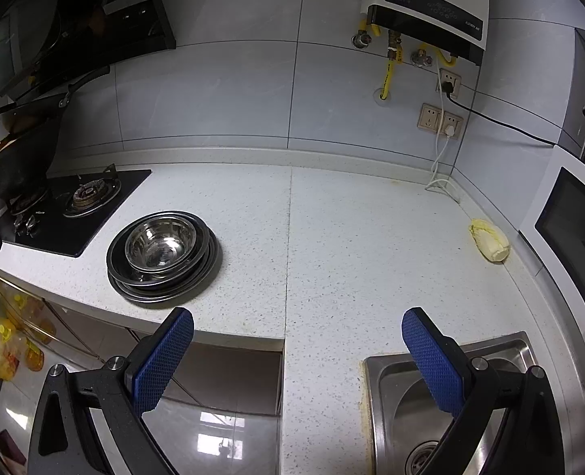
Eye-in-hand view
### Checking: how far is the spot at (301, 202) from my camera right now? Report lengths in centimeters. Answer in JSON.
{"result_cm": 58.9}

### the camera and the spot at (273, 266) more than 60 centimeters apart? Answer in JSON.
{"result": false}

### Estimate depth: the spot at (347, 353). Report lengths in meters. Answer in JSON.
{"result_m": 0.305}

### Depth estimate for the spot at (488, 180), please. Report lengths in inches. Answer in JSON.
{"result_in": 22.3}

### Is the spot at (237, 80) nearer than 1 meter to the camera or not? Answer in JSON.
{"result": true}

